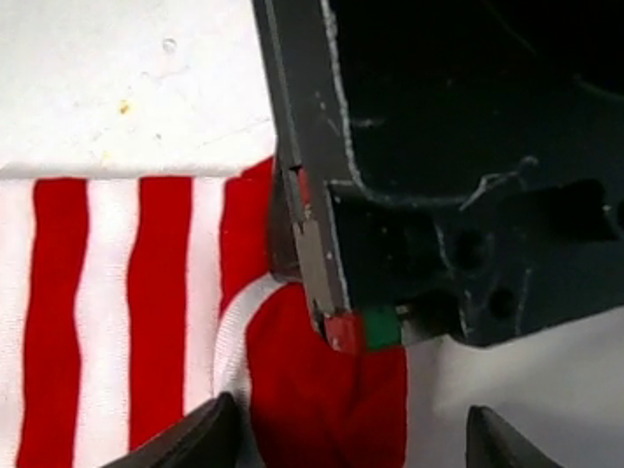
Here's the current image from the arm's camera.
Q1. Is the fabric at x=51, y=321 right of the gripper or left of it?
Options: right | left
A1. left

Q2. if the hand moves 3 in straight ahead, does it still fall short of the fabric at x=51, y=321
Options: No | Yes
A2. No

